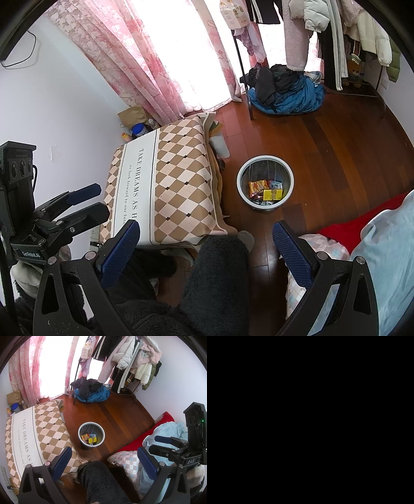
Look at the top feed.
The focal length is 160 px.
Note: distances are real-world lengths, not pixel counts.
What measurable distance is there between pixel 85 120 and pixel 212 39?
1.11 meters

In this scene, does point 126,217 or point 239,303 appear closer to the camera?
point 239,303

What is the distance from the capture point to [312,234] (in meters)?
0.43

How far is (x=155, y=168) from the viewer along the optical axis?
0.66 metres

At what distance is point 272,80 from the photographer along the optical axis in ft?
2.84

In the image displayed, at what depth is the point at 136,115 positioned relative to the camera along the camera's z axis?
1.31 m

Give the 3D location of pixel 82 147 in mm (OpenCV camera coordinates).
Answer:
(-905, -208, 909)

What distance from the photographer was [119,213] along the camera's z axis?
62.4 centimetres

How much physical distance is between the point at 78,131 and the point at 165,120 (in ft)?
2.44

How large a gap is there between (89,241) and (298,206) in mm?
1330

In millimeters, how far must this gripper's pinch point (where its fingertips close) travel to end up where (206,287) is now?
278

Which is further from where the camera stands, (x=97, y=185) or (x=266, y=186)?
(x=266, y=186)

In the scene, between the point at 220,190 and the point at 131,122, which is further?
the point at 131,122

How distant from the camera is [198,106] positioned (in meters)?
1.37

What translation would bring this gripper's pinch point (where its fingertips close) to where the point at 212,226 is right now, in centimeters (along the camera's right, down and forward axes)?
(2.1, 12.8, 36.9)

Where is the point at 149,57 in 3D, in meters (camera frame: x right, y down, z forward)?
(-0.387, -0.809, 0.821)

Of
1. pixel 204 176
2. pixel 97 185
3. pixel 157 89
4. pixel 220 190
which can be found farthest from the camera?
pixel 157 89

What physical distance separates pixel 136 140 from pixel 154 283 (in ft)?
2.77

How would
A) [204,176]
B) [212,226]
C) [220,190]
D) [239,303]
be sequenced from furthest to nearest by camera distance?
[220,190], [204,176], [212,226], [239,303]

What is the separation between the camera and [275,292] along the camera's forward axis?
59.7 cm

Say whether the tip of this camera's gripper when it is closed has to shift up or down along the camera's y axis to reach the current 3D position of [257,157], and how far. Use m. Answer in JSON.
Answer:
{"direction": "up", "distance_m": 0.115}

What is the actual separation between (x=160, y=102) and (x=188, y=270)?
3.900 feet

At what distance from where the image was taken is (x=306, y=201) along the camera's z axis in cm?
75.2

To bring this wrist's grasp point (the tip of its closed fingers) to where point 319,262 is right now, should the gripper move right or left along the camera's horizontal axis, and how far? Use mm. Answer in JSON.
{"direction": "right", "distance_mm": 59}

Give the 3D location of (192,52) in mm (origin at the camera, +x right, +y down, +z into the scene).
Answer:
(-89, -841, 850)

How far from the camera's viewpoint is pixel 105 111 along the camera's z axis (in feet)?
3.81

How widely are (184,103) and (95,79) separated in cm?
86.9
